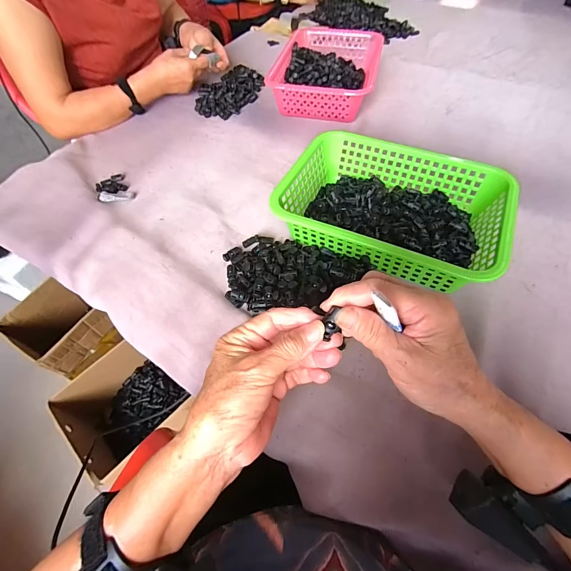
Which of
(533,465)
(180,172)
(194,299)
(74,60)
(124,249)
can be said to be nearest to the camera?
(533,465)

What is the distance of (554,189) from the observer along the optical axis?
0.562 m

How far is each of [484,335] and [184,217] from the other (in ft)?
1.526

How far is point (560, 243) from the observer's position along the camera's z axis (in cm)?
48.2

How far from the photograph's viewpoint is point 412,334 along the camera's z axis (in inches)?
8.21

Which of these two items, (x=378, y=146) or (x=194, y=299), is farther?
(x=378, y=146)

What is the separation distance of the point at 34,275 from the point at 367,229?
875mm

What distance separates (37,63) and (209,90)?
341mm

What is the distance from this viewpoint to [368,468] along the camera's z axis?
310 mm

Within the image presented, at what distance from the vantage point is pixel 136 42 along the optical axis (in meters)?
0.725

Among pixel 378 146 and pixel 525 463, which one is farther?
pixel 378 146

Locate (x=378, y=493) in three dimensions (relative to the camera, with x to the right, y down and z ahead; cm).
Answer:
(9.0, 20.3, 30.6)

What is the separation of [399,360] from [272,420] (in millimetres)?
107

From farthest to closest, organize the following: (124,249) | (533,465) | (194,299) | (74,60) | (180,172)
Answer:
(74,60), (180,172), (124,249), (194,299), (533,465)

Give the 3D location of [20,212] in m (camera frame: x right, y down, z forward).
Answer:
(-0.465, -0.128, 0.554)

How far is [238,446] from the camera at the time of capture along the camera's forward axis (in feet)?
0.676

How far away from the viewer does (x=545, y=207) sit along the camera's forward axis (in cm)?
53.0

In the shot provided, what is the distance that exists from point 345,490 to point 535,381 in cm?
25.0

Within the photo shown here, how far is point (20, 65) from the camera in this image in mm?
613

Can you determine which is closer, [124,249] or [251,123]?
[124,249]

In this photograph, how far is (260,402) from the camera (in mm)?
208

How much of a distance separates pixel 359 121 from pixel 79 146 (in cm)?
59.3

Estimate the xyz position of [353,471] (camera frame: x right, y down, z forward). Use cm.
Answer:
(6.7, 18.4, 31.0)
